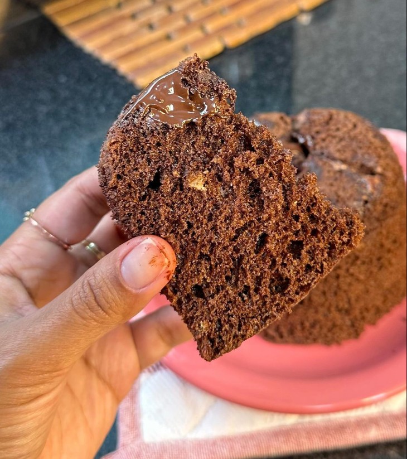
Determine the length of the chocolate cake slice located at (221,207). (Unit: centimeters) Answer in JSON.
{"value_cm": 10.0}

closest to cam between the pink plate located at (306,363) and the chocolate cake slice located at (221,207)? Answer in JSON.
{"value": "chocolate cake slice"}

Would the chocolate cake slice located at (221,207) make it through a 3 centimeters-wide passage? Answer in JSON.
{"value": false}

